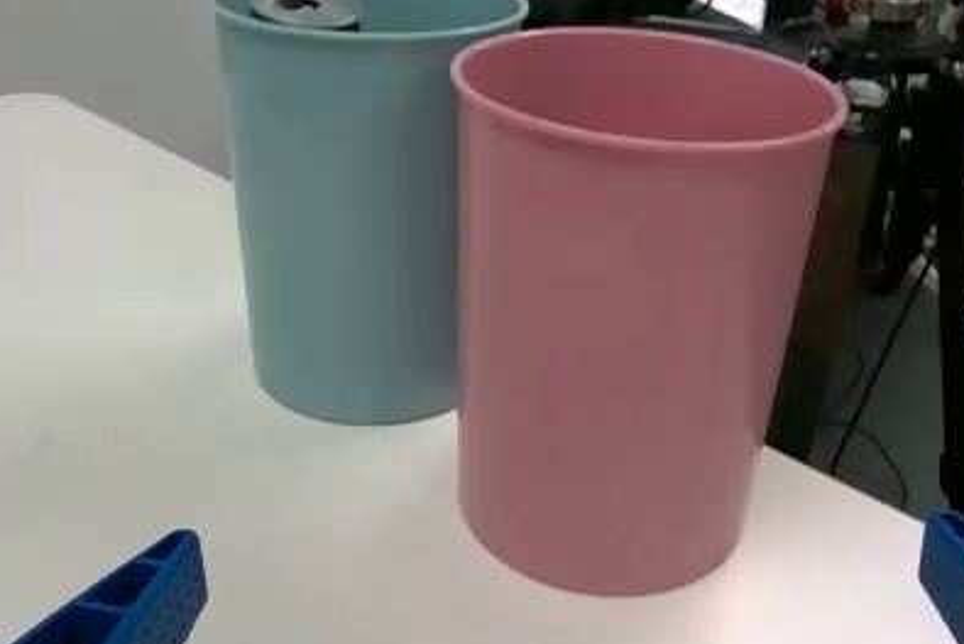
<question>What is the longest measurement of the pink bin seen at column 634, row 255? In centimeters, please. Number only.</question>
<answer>26.4</answer>
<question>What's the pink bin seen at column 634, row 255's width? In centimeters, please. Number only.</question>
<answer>14.0</answer>
